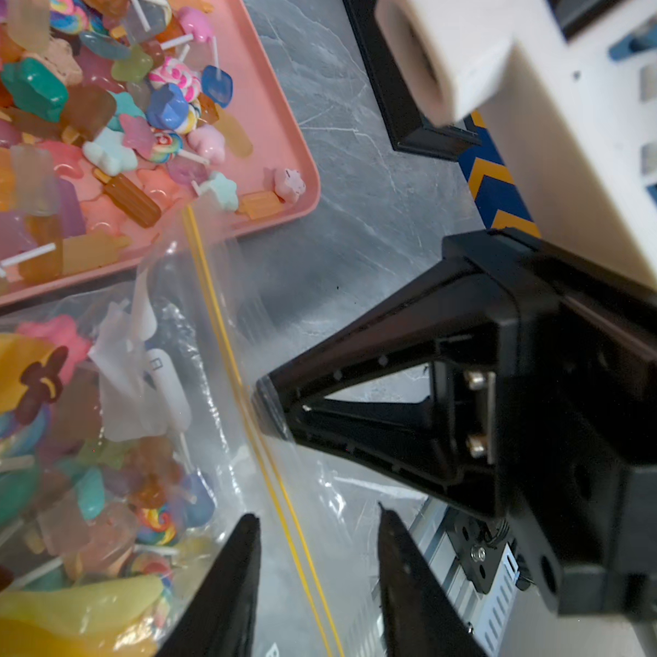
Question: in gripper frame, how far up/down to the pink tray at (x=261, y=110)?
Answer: Up by 0.096 m

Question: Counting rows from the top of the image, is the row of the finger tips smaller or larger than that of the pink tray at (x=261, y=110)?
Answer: Larger

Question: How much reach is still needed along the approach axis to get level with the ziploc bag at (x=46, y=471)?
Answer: 0.021 m

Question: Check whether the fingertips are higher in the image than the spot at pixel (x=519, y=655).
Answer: Yes

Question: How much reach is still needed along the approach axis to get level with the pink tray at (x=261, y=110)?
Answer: 0.246 m

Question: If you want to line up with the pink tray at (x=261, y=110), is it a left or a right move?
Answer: Left

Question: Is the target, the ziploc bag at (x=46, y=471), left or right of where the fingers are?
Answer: Left

